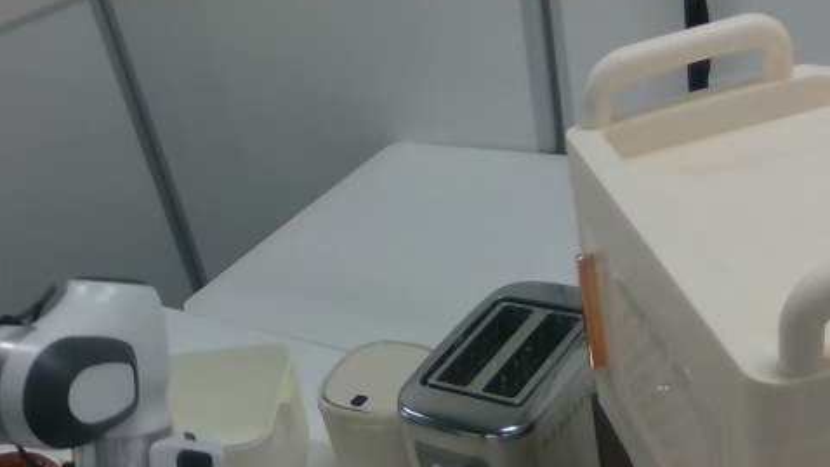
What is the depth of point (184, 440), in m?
0.930
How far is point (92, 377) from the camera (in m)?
0.820
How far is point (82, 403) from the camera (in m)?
0.814
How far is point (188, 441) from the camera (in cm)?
92.8
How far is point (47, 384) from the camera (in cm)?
79.6
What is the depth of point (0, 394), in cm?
80.1
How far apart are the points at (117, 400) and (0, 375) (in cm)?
9.1
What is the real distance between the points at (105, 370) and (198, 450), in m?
0.131
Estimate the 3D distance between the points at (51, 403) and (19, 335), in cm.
6.8
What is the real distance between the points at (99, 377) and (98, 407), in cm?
2.3
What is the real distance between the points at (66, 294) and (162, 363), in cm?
10.0
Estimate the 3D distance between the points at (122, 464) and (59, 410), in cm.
11.0
